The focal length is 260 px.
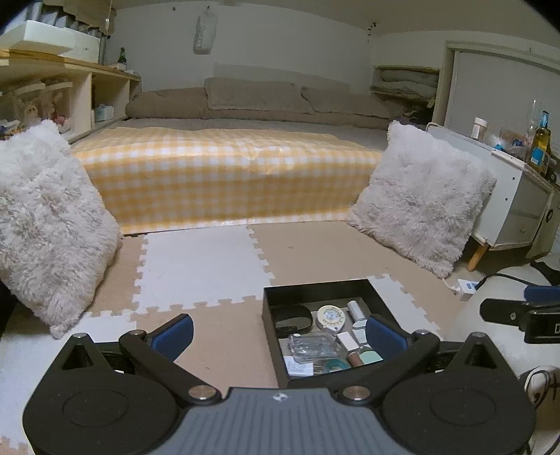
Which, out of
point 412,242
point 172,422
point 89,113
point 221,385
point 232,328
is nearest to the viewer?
point 172,422

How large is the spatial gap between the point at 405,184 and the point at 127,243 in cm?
75.7

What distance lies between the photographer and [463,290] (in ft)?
1.77

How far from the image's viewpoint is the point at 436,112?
136.4 centimetres

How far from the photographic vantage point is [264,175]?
0.64 m

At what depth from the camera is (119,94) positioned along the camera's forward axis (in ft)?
3.77

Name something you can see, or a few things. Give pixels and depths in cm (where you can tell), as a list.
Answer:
- clear plastic case (314, 346)
- white power strip (467, 286): 55.2 cm
- black square tray (314, 288): 45.0 cm

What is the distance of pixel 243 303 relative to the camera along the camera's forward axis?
0.48 m

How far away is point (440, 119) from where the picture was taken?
54.60 inches

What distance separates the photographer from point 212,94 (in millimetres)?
1439

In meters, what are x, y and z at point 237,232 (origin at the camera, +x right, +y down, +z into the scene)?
(-0.112, -0.063, 0.697)

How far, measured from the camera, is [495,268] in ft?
2.26

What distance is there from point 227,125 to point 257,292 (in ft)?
4.09

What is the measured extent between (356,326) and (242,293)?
22.5cm

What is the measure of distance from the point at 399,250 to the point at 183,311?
0.57m

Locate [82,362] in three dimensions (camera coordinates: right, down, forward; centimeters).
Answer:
(-7.6, 4.1, 7.3)

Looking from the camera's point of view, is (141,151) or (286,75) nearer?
(141,151)

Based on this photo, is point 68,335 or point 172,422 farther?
point 68,335
